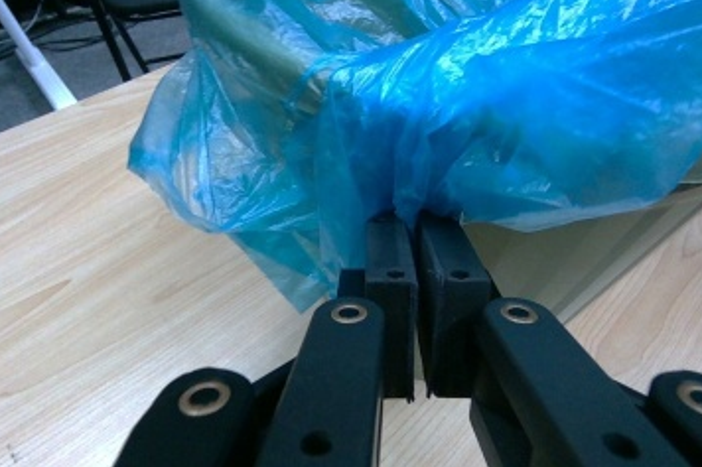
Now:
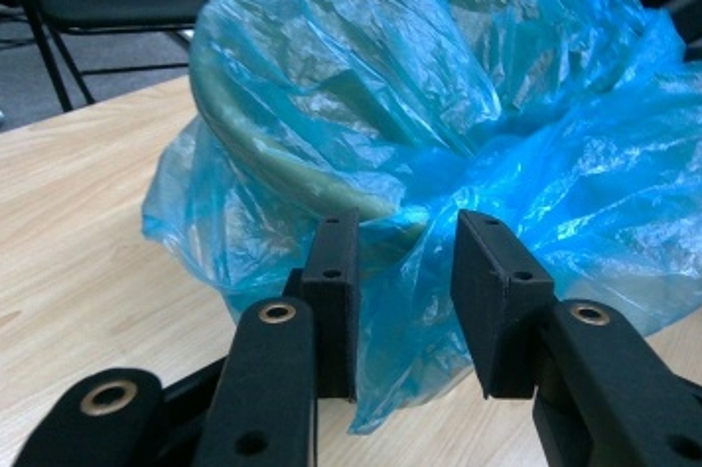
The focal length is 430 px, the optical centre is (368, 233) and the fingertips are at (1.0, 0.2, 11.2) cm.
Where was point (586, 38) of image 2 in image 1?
out of view
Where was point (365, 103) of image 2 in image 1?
[396, 10]
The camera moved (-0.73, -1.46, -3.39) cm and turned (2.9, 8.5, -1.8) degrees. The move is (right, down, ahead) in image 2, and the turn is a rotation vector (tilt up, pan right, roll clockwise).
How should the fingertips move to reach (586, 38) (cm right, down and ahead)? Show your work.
Same point in image 1: out of view, so can't triangulate
Depth ≈ 19.9 cm
Right of the camera = (x − centre x) × depth ÷ focal length = (586 − 368) × 19.9 ÷ 430 = 10.1 cm
Down from the camera = (y − centre y) × depth ÷ focal length = (38 − 233) × 19.9 ÷ 430 = -9.0 cm
Offset = (right, down, depth) − fingertips = (10.1, -9.0, 19.9) − (1.0, 0.2, 11.2) = (9.1, -9.2, 8.7) cm
Would closing now pinch that exact spot? no
